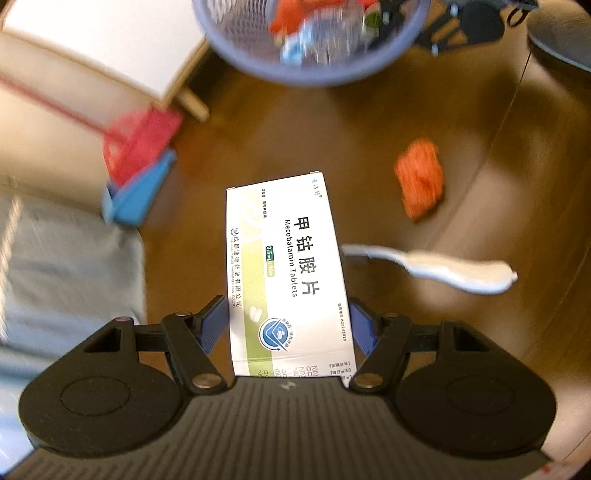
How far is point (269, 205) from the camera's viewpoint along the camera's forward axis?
0.172 meters

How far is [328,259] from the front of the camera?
15.1 cm

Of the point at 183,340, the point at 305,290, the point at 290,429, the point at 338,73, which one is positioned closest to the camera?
the point at 290,429

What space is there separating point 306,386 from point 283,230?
0.111m

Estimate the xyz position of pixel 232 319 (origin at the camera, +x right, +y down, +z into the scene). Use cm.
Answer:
(-3.5, 3.8, 14.9)

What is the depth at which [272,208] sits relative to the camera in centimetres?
17.1

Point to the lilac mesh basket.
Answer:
[236, 55]

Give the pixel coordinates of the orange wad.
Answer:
(419, 177)

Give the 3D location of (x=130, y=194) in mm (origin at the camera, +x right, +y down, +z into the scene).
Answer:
(-424, -144, 616)

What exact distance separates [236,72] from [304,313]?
2.137ft

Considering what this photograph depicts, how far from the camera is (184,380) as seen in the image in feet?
0.211

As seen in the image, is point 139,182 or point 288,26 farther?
point 139,182

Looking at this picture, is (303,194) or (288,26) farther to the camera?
(288,26)

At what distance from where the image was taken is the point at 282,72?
8.71 inches

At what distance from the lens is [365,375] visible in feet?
0.219

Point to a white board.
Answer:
(111,44)

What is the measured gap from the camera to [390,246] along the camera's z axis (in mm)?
286

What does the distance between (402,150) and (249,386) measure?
0.311m

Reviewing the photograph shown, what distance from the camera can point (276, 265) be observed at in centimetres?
15.6

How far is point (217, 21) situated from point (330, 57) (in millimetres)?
138
